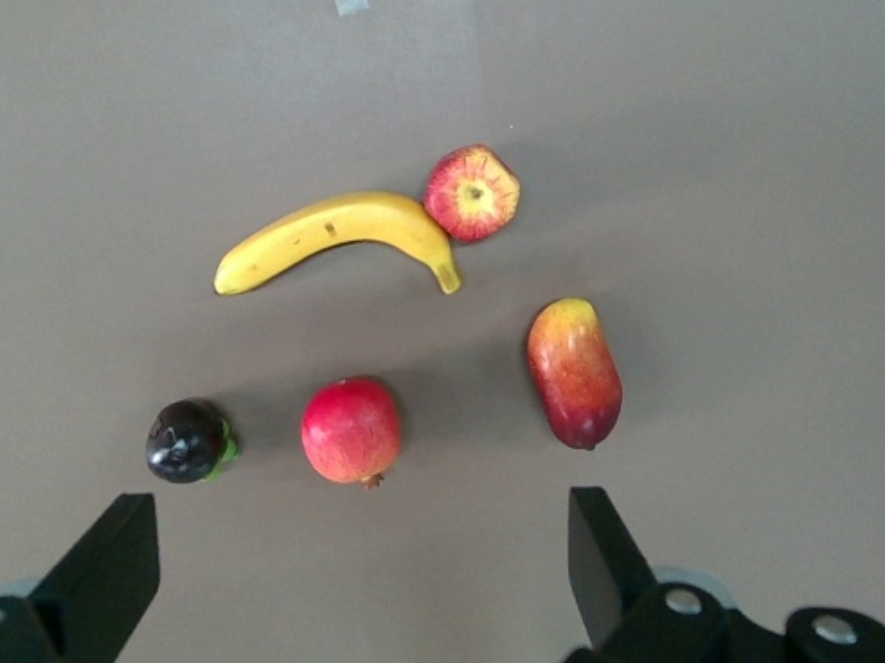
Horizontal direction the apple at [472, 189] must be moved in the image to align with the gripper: left.
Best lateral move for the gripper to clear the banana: right.
